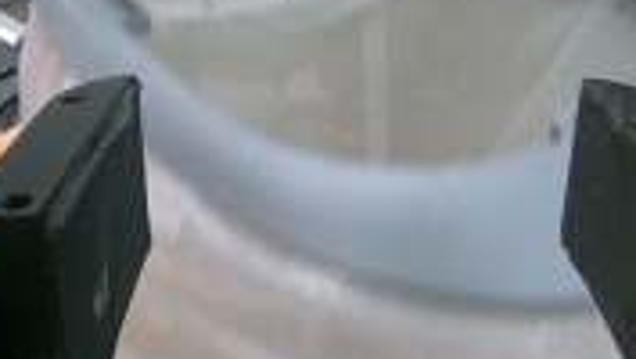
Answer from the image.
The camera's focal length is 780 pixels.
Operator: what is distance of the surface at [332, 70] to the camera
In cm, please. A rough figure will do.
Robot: 27 cm.
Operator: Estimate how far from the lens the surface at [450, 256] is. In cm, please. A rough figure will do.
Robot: 14 cm.
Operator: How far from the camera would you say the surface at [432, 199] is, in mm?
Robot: 151 mm.
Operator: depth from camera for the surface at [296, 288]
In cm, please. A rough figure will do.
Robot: 14 cm.
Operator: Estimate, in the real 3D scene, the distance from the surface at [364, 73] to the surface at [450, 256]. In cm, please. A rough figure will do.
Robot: 14 cm.
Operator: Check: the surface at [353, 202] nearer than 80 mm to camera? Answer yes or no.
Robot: No.
